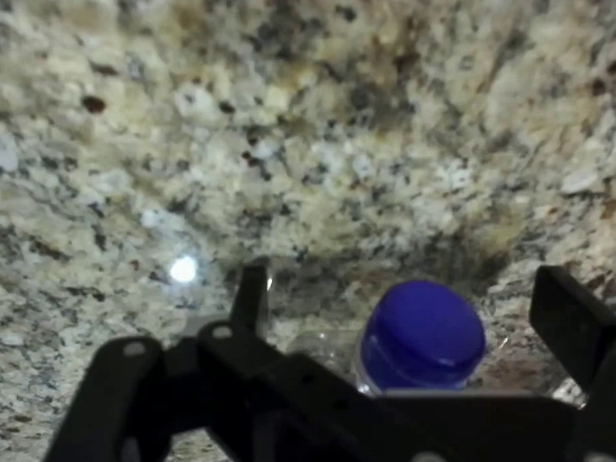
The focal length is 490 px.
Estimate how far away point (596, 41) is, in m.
0.113
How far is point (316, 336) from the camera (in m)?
0.194
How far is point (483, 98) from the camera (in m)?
0.122
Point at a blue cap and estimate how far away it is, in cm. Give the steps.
Pixel: (423, 340)
Endpoints: (362, 336), (484, 333)
Size in pixels = √((484 − 362)² + (336 − 333)²) = 122 px
True size ≈ 3.2 cm
Depth = focal length × true size ÷ size in pixels = 490 × 3.2 ÷ 122 = 12.9 cm
